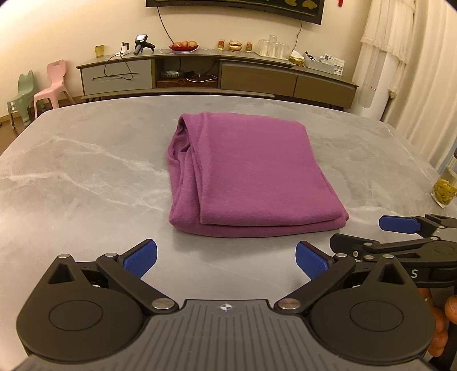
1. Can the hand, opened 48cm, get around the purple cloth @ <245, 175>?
yes
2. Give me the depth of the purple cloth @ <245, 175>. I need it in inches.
10.0
